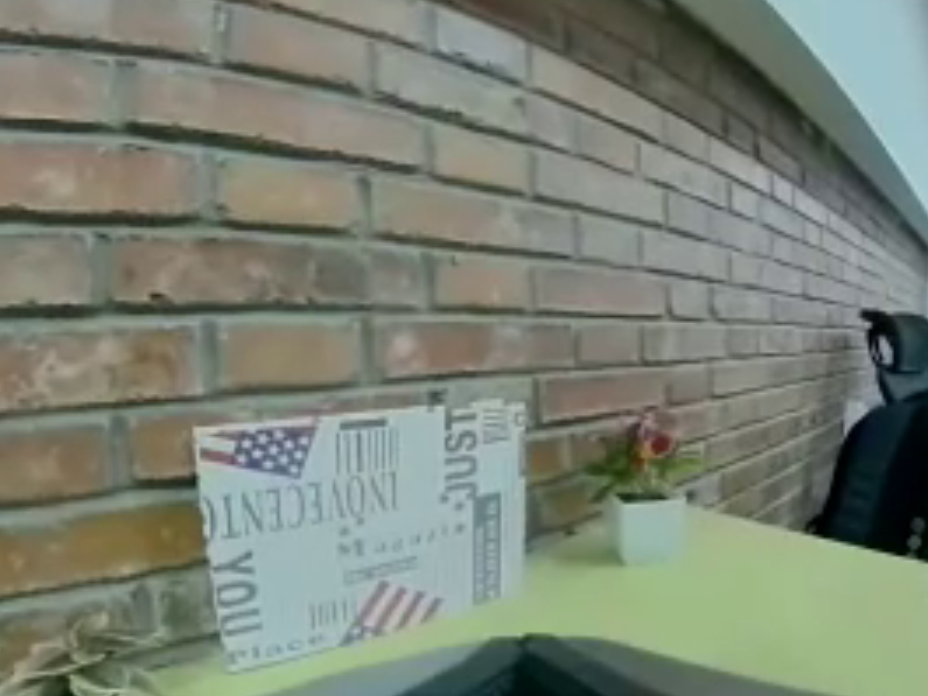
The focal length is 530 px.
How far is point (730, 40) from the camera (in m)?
0.686
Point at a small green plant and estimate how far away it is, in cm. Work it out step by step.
Position in the image: (642, 466)
Edge pixels: (604, 496), (676, 434)
Apparent span = sqrt((676 - 604)^2 + (496 - 434)^2) = 95 px
Physical span ≈ 9.2 cm
Distance from the camera = focal length * physical span / apparent span = 530 * 9.2 / 95 = 51.3 cm
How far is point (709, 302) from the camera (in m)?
0.754
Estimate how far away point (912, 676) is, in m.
0.285
